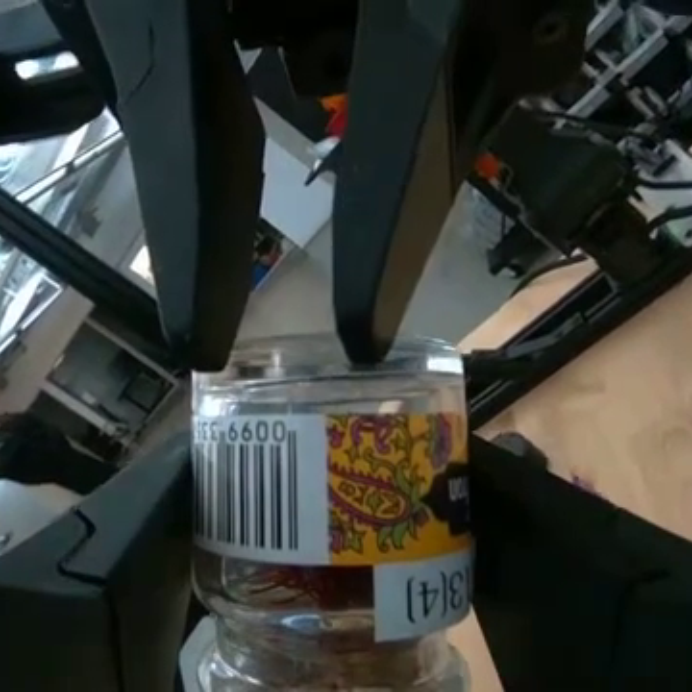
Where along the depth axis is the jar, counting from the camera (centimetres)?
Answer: 7.8 centimeters
